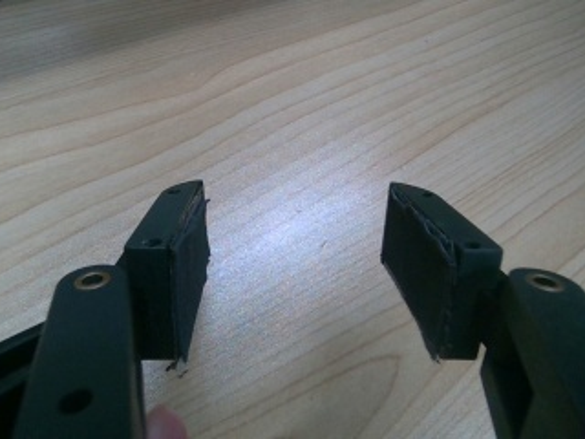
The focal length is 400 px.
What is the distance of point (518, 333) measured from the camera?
0.220ft

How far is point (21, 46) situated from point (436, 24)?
195 mm

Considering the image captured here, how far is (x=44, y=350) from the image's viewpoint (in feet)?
0.180

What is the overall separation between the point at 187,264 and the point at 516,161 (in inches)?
6.06

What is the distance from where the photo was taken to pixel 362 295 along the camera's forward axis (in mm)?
131

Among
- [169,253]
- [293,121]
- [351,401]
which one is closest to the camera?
[169,253]

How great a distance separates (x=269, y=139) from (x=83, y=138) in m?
0.067

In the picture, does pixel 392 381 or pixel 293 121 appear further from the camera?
pixel 293 121

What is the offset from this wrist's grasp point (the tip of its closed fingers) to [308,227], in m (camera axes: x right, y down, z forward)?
(0.007, 0.007, 0.031)

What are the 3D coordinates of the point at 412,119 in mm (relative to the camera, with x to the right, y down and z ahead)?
(51, -43, 175)

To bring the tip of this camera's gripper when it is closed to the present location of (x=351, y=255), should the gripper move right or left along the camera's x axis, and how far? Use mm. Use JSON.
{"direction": "right", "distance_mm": 21}

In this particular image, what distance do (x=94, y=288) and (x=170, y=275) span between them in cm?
1.4

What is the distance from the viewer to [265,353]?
116 millimetres

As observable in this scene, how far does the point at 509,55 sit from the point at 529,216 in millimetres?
99

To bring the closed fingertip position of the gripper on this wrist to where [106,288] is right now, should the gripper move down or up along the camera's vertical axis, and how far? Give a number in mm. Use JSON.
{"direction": "down", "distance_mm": 17}

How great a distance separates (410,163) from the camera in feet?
0.533

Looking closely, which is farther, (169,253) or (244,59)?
(244,59)

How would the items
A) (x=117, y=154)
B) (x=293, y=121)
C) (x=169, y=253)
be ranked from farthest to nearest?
1. (x=293, y=121)
2. (x=117, y=154)
3. (x=169, y=253)

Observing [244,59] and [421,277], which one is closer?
[421,277]

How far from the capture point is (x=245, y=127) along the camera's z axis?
153 millimetres

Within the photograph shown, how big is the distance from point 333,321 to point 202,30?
0.444 feet

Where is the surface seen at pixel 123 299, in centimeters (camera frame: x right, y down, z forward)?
(-2.9, 1.4, 6.6)

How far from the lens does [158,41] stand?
16.4 cm

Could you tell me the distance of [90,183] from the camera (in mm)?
128

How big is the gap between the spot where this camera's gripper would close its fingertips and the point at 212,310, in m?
0.040

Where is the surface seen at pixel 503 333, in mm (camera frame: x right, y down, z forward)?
(38, 21, 74)

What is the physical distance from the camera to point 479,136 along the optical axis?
179mm
